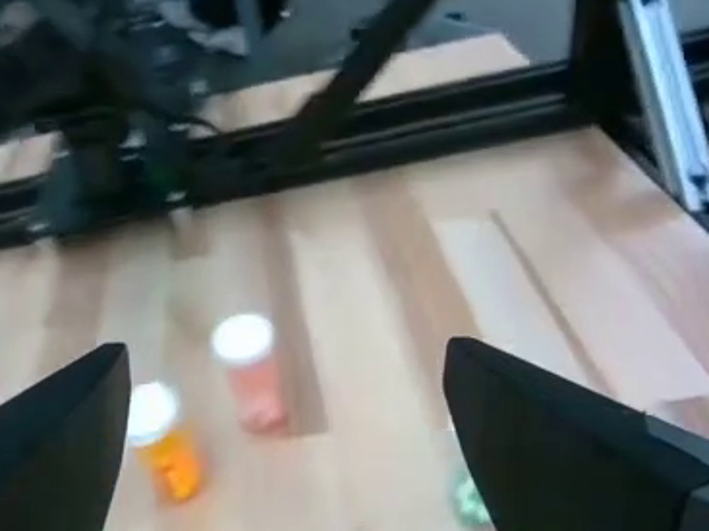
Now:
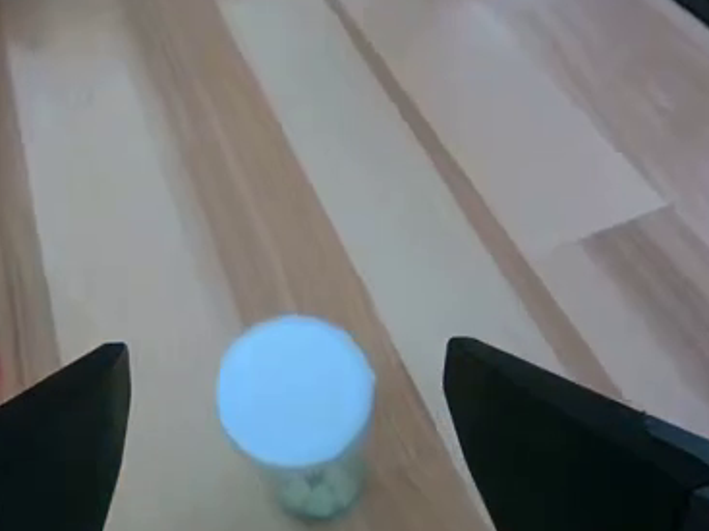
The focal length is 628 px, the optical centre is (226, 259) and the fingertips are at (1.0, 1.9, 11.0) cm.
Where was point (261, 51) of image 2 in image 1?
[458, 259]
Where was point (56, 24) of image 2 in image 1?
[321, 222]
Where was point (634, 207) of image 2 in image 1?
[698, 388]
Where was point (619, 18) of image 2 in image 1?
[704, 274]
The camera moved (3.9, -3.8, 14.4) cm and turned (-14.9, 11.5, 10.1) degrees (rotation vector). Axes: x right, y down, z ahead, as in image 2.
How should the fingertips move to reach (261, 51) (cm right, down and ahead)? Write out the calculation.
Match in image 1: (458, 259)
Lens distortion: small
Corrected for the turn = (458, 259) rotated by (14.9, -11.5, -10.1) degrees = (312, 67)
Disparity in x = 312 - 261 = 51 px
Pixels from centre = 312 - 226 = 86 px
Depth = (focal length * move right - pixels from centre * move ahead) / disparity = (628 * 3.9 - 86 * 14.4) / 51 = (2449.2 - 1238.4) / 51 = 1210.8 / 51 = 23.7 cm
Right of the camera = (x - centre x) * depth / focal length = (261 - 226) * 23.7 / 628 = 1.3 cm
Down from the camera = (y - centre y) * depth / focal length = (51 - 259) * 23.7 / 628 = -7.8 cm
Offset = (right, down, depth) - fingertips = (1.3, -7.8, 23.7) - (1.0, 1.9, 11.0) = (0.3, -9.7, 12.7) cm
Between the fingers? no
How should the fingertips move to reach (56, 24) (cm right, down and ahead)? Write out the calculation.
Match in image 1: (321, 222)
Lens distortion: small
Corrected for the turn = (321, 222) rotated by (14.9, -11.5, -10.1) degrees = (173, 47)
Disparity in x = 173 - 56 = 117 px
Pixels from centre = 173 - 226 = -53 px
Depth = (focal length * move right - pixels from centre * move ahead) / disparity = (628 * 3.9 - (-53) * 14.4) / 117 = (2449.2 - (-763.2)) / 117 = 3212.4 / 117 = 27.5 cm
Right of the camera = (x - centre x) * depth / focal length = (56 - 226) * 27.5 / 628 = -7.4 cm
Down from the camera = (y - centre y) * depth / focal length = (24 - 259) * 27.5 / 628 = -10.3 cm
Offset = (right, down, depth) - fingertips = (-7.4, -10.3, 27.5) - (1.0, 1.9, 11.0) = (-8.4, -12.2, 16.5) cm
Between the fingers? no
